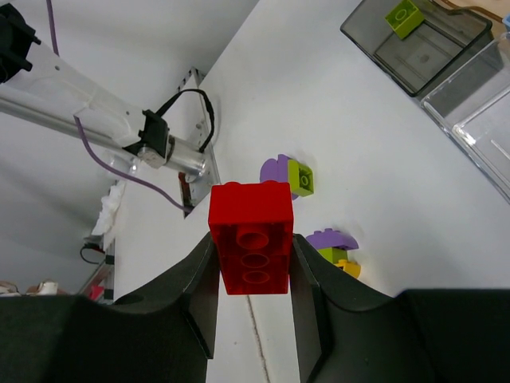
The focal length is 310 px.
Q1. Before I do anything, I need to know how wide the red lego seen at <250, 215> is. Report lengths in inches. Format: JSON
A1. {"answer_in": 1.2}

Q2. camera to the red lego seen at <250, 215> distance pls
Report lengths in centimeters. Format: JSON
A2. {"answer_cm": 11.8}

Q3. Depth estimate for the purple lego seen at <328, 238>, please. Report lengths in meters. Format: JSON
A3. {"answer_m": 0.358}

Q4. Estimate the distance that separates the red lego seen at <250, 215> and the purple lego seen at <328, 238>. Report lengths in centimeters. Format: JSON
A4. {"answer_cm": 25.7}

